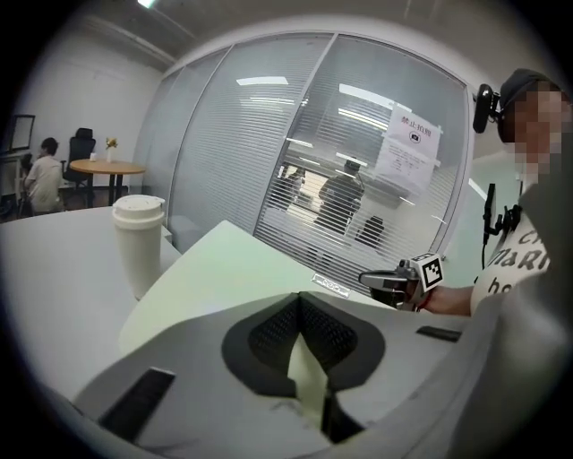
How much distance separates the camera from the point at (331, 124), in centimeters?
Roughly 64.3 cm
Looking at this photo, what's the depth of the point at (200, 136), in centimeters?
Roughly 88.7 cm
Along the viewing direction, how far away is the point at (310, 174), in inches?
Roughly 28.9 in
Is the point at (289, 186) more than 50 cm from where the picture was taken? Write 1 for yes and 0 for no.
1
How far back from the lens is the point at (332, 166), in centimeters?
Roughly 69.0 cm
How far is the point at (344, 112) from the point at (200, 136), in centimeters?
Roughly 112.1 cm
